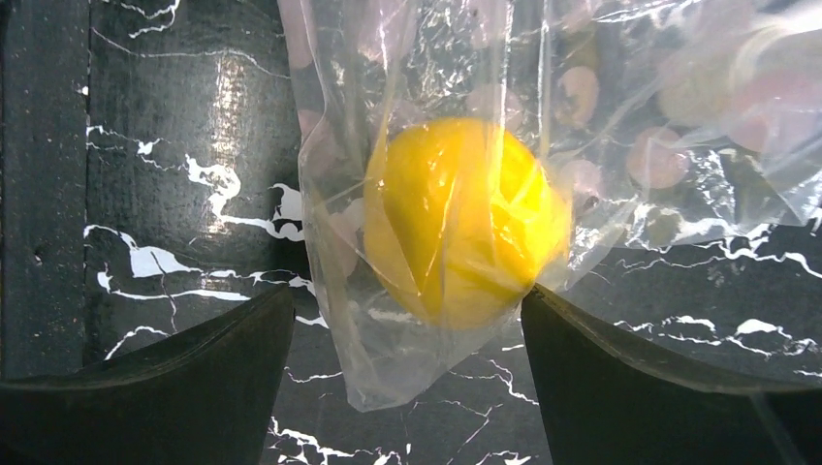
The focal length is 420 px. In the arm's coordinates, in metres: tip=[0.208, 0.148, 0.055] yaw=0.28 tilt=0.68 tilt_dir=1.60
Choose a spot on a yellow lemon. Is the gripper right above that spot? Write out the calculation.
Yellow lemon: at (466, 228)
Spot straight below the gripper: (406, 290)
Error right in the picture ≈ 0.015 m
Error up in the picture ≈ 0.026 m
Picture right, in the arm's axes = (cos(yaw), sin(yaw)) = (cos(0.28), sin(0.28)) = (0.961, 0.276)
Picture up, in the arm's axes = (-sin(yaw), cos(yaw)) = (-0.276, 0.961)
Move = error right × picture right + error up × picture up = 0.015 × (0.961, 0.276) + 0.026 × (-0.276, 0.961) = (0.007, 0.029) m
Goal = tip + move = (0.208, 0.148) + (0.007, 0.029) = (0.215, 0.177) m
Distance to move = √(0.007² + 0.029²) = 0.030 m
Lined up (within 0.02 m)? 0.030 ≥ 0.02, so no
